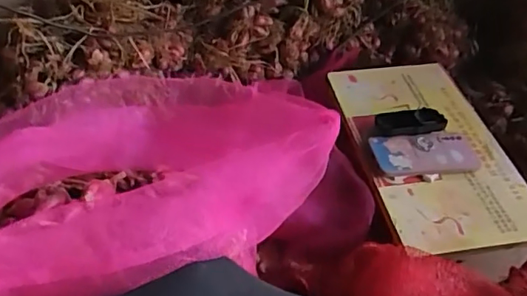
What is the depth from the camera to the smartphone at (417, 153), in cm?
81.8
